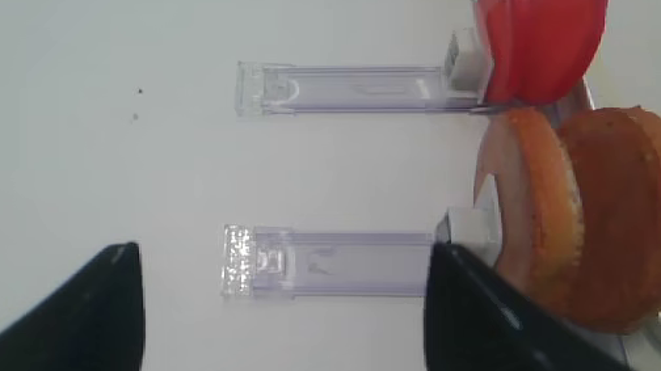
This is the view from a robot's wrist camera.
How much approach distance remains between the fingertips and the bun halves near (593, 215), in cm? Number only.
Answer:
14.0
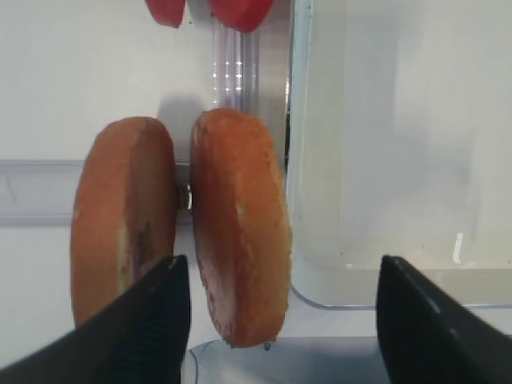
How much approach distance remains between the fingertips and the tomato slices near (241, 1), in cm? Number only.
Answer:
5.5
